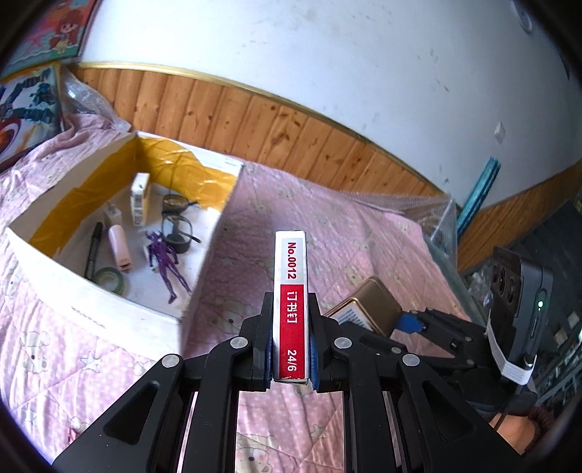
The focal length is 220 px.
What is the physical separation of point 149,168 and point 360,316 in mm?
427

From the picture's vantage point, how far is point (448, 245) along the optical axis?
885mm

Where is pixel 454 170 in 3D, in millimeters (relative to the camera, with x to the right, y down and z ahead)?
(765, -328, 788)

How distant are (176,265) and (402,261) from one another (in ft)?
1.993

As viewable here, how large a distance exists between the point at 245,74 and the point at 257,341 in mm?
684

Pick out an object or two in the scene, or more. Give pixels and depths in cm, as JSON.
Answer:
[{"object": "staple box", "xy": [291, 309], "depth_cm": 8.9}, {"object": "cardboard box", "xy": [108, 302], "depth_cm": 12.3}]

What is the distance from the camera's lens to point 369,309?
0.496ft

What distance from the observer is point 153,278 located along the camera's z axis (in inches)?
10.53

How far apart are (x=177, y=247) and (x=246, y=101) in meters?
0.495

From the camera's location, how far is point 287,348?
0.269ft

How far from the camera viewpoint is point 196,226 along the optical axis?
1.242 ft

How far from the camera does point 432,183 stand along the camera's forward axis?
0.829 meters

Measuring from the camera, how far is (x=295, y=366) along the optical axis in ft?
0.257

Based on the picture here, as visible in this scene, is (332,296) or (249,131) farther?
(249,131)

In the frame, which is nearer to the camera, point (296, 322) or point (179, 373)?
point (179, 373)

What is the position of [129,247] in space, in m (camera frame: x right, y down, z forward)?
(-0.239, 0.010, 0.279)

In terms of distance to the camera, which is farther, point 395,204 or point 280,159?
point 395,204

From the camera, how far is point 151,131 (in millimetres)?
562
